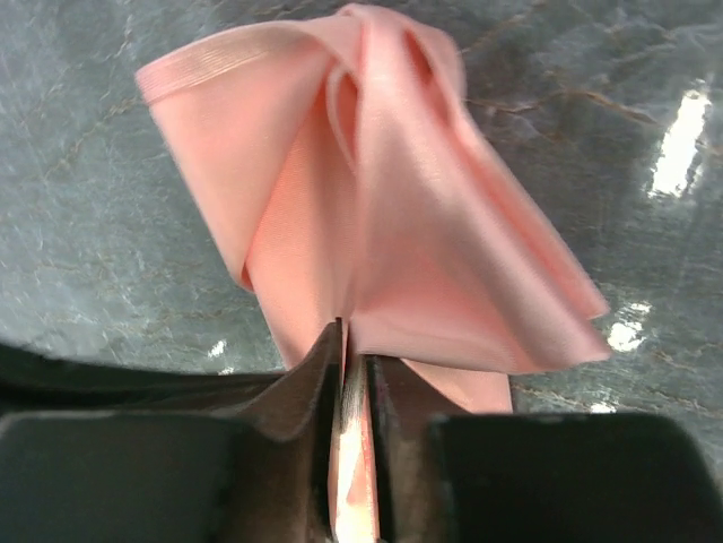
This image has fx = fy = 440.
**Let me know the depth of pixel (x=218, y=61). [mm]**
~134 mm

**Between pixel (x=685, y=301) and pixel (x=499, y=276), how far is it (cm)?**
~4.5 cm

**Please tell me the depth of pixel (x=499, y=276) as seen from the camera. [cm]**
~11.5 cm

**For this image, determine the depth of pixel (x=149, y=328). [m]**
~0.225 m

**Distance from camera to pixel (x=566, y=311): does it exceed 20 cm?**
no

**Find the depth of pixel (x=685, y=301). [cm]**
~10.8 cm

